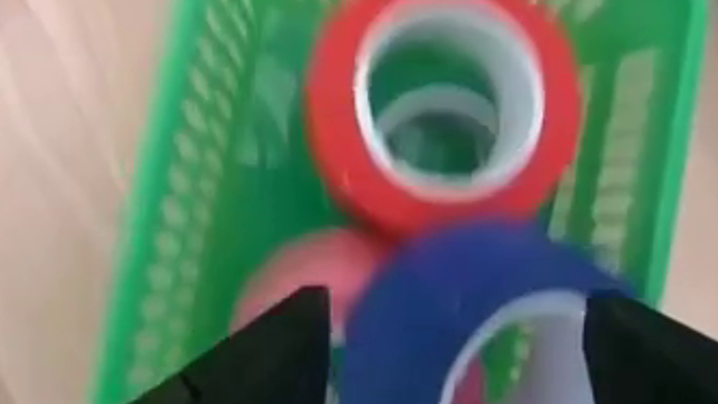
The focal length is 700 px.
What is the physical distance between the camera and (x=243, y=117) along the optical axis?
0.193m

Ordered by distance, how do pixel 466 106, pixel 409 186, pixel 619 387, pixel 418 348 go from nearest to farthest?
pixel 619 387
pixel 418 348
pixel 409 186
pixel 466 106

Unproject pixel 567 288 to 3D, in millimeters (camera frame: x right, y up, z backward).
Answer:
(37, -15, -122)

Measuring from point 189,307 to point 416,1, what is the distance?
0.100 m

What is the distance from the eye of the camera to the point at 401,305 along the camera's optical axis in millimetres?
125

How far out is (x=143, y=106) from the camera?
19.0 cm

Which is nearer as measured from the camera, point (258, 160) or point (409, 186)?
point (409, 186)

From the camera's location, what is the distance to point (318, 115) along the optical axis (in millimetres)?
145

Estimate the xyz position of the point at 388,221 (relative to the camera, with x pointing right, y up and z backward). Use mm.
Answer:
(6, -4, -145)

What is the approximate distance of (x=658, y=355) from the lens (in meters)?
0.080

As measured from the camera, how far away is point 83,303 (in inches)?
7.37

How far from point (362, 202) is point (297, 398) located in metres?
0.065

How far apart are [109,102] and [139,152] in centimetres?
1.5

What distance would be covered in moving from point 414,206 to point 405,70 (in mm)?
41

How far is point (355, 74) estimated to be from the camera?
0.146 m

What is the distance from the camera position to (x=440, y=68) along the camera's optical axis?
16.9 centimetres

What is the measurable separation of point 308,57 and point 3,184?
8.6 centimetres

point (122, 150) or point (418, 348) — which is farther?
point (122, 150)

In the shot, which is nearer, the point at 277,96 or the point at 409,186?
the point at 409,186

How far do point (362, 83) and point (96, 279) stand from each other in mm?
93

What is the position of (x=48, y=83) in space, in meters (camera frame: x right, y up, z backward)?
(-0.081, 0.031, -0.187)

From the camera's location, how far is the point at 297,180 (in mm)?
194

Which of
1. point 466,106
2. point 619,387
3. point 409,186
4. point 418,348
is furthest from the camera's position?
point 466,106
